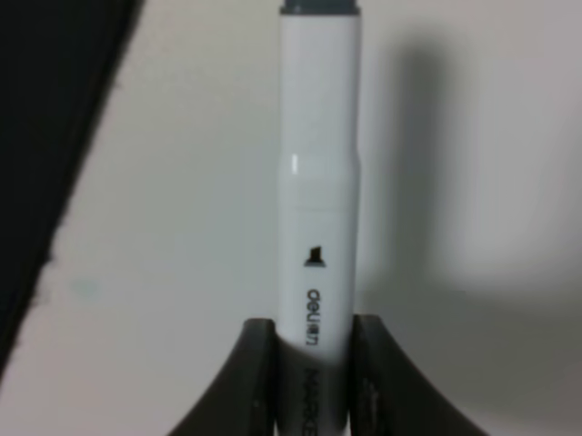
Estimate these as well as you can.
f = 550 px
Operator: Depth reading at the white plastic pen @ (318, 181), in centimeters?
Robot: 9.4 cm
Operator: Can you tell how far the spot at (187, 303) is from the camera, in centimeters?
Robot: 17.3 cm
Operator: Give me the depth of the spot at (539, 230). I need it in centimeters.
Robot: 15.6 cm
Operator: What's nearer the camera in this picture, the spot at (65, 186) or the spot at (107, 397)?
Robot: the spot at (65, 186)
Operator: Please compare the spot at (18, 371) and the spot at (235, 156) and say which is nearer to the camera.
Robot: the spot at (235, 156)
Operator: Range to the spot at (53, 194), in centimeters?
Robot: 15.9 cm
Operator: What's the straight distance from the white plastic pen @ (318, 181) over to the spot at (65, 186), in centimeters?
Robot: 9.4 cm
